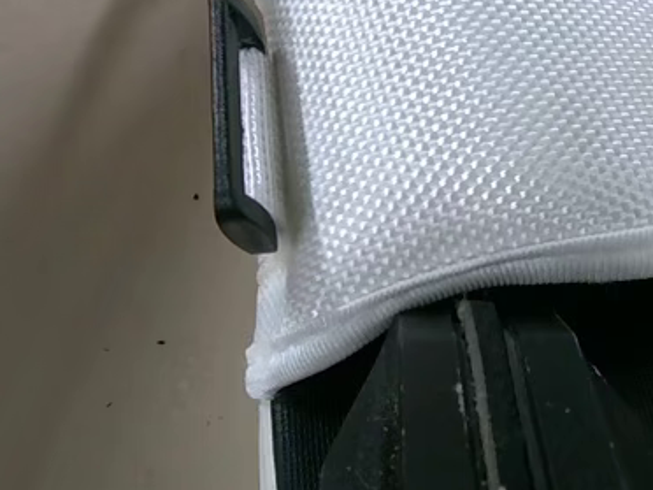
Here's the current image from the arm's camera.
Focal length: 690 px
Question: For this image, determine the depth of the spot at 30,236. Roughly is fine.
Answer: 16 centimeters

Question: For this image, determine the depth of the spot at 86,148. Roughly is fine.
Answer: 17 centimeters

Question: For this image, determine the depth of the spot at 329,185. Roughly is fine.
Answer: 9 centimeters

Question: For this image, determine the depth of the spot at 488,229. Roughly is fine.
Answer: 8 centimeters

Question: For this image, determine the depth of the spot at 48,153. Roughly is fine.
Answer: 17 centimeters

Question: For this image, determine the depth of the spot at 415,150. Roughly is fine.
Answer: 9 centimeters

